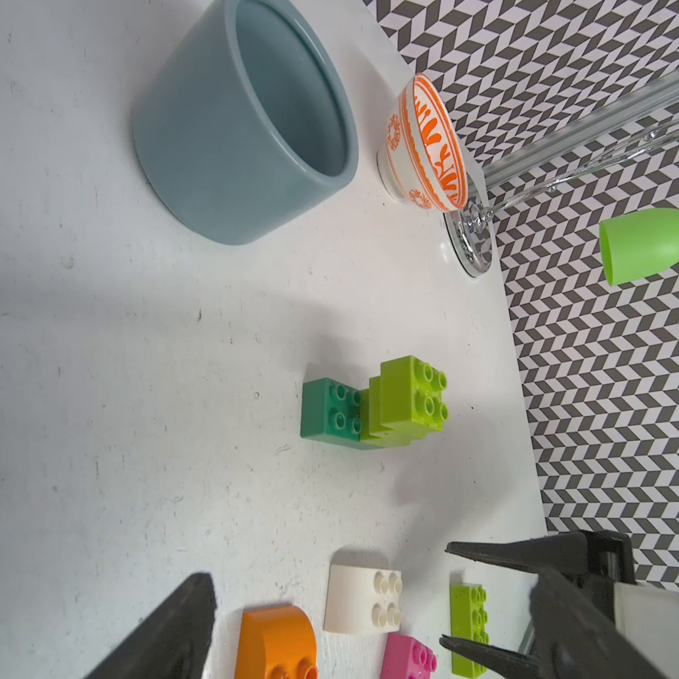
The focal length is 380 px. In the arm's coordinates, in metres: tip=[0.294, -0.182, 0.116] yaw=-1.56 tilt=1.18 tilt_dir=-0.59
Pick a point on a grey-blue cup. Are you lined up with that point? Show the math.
Grey-blue cup: at (244, 125)
Where the gripper would land if lowered straight down: (153, 565)
Gap right in the image ≈ -0.032 m, ignoring height (the point only appears right of the landing spot because of the viewpoint)
Gap up in the image ≈ 0.141 m
Image right, in the arm's axes = (cos(yaw), sin(yaw)) = (cos(-1.56), sin(-1.56)) = (0.011, -1.000)
Image up, in the arm's axes = (-sin(yaw), cos(yaw)) = (1.000, 0.011)
Move = gap right × image right + gap up × image up = -0.032 × (0.011, -1.000) + 0.141 × (1.000, 0.011) = (0.141, 0.034) m
Goal = tip + move = (0.294, -0.182) + (0.141, 0.034) = (0.435, -0.148) m
Distance to move = √(0.141² + 0.034²) = 0.145 m
Lined up (within 0.02 m)? 0.145 ≥ 0.02, so no
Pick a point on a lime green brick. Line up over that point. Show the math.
Lime green brick: at (413, 413)
Where the gripper would land if lowered straight down: (153, 565)
Gap right in the image ≈ 0.085 m
Gap up in the image ≈ 0.065 m
Image right, in the arm's axes = (cos(yaw), sin(yaw)) = (cos(-1.56), sin(-1.56)) = (0.011, -1.000)
Image up, in the arm's axes = (-sin(yaw), cos(yaw)) = (1.000, 0.011)
Move = gap right × image right + gap up × image up = 0.085 × (0.011, -1.000) + 0.065 × (1.000, 0.011) = (0.066, -0.084) m
Goal = tip + move = (0.294, -0.182) + (0.066, -0.084) = (0.360, -0.266) m
Distance to move = √(0.066² + (-0.084)²) = 0.107 m
Lined up before the move (within 0.02 m)? 0.107 ≥ 0.02, so no
